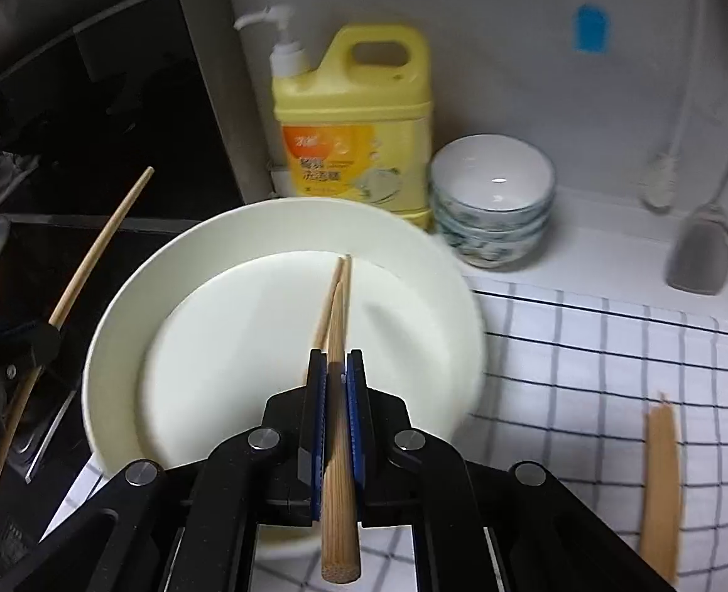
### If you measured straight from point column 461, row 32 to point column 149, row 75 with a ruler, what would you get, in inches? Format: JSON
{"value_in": 12.2}

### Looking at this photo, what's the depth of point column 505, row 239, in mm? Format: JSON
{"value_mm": 316}

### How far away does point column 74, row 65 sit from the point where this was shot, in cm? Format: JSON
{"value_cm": 28.9}

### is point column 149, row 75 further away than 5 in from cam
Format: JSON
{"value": true}

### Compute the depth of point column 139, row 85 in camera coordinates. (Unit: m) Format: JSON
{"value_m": 0.308}

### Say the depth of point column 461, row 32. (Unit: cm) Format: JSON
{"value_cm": 29.2}

